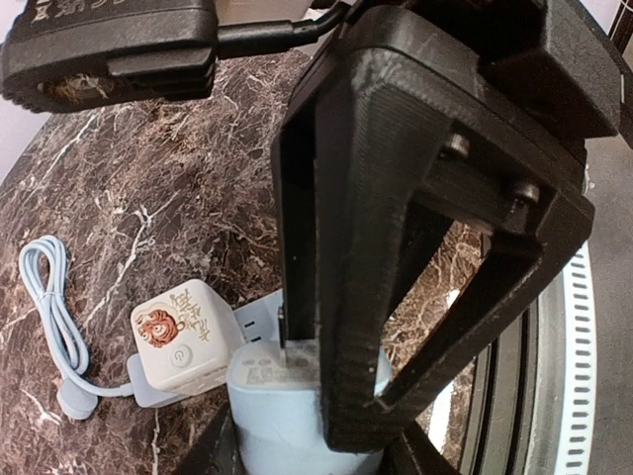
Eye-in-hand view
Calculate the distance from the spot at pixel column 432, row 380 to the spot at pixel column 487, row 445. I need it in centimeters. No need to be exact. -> My estimate is 21 centimeters.
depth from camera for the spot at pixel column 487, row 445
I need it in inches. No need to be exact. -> 8 inches.
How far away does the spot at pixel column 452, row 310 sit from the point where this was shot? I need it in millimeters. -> Around 73 millimeters.
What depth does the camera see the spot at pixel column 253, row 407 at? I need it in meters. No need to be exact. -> Roughly 0.07 meters from the viewpoint.
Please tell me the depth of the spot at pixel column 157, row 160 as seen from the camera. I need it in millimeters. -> Around 375 millimeters.
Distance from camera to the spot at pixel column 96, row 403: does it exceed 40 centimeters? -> no
